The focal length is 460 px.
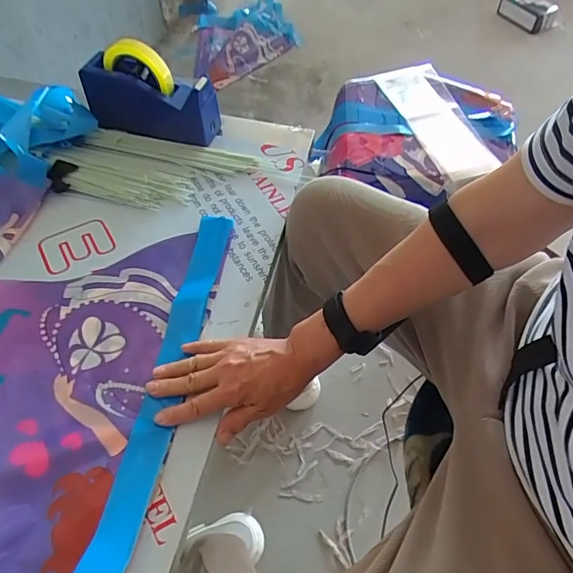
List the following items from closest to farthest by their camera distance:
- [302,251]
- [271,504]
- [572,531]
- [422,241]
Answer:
[572,531] < [422,241] < [302,251] < [271,504]

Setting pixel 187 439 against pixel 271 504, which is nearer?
pixel 187 439

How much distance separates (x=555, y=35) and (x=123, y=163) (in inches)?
76.23

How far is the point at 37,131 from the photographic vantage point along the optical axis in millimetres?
725

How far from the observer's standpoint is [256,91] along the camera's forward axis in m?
1.64

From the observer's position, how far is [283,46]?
1813 millimetres

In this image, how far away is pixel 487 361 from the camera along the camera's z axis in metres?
0.44

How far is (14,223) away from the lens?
2.084ft

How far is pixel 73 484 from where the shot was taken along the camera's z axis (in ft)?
1.49

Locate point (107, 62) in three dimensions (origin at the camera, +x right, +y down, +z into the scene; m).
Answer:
(-0.271, -0.340, 0.697)

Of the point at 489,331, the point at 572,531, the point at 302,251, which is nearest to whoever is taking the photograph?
the point at 572,531

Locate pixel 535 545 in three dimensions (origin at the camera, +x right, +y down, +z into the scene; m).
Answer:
(0.190, 0.197, 0.350)

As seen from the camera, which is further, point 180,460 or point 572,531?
point 180,460

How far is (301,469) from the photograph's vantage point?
0.91 meters

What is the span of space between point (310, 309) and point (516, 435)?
1.245ft

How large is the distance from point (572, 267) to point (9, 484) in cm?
52.8

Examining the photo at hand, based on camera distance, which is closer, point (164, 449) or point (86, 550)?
point (86, 550)

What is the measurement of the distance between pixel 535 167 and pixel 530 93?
1777 millimetres

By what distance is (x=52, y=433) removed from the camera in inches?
18.99

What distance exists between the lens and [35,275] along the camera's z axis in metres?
0.59

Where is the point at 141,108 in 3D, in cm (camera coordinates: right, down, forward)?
(-22.2, -27.3, 70.2)

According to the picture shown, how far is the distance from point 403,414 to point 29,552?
0.74 meters

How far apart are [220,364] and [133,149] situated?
43.1cm
